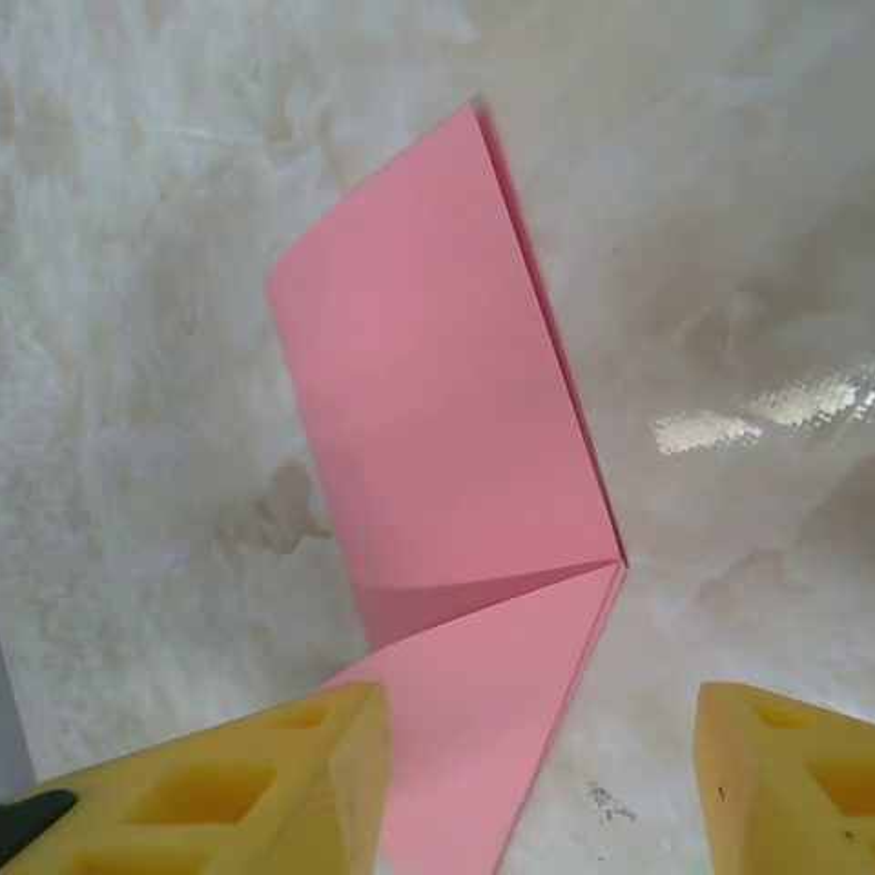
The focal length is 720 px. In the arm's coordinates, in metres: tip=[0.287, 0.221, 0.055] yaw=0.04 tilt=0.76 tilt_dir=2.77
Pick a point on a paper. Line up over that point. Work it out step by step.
Paper: pixel (434, 401)
Where the gripper would land: (717, 608)
Gap right in the image ≈ -0.073 m
Gap up in the image ≈ 0.032 m
Image right, in the arm's axes = (cos(yaw), sin(yaw)) = (cos(0.04), sin(0.04)) = (0.999, 0.040)
Image up, in the arm's axes = (-sin(yaw), cos(yaw)) = (-0.040, 0.999)
Move = gap right · image right + gap up · image up = -0.073 · (0.999, 0.040) + 0.032 · (-0.040, 0.999) = (-0.074, 0.029) m
Goal = tip + move = (0.287, 0.221) + (-0.074, 0.029) = (0.213, 0.250) m
Length of the move = √((-0.074)² + 0.029²) = 0.079 m
Lined up before moving (within 0.02 m)? 0.079 ≥ 0.02, so no
